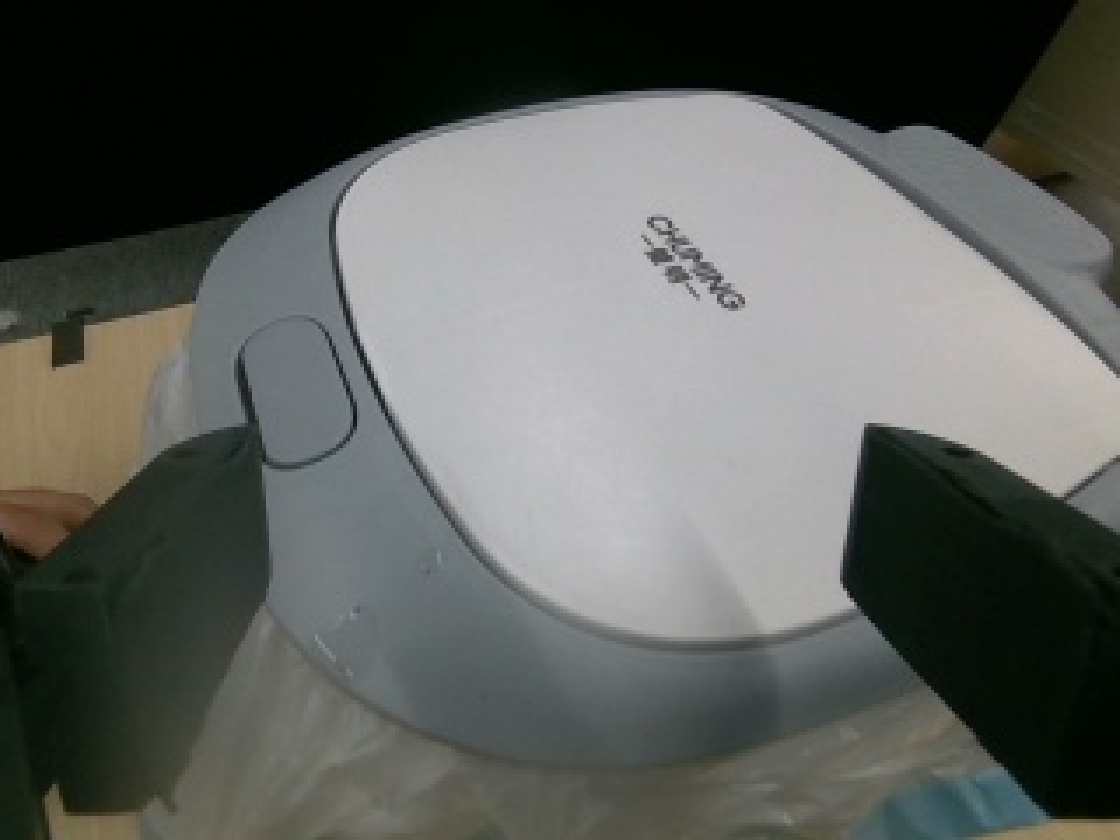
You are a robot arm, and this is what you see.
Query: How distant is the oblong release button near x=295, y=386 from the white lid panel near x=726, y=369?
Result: 9.0 centimetres
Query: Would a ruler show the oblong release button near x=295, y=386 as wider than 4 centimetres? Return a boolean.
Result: False
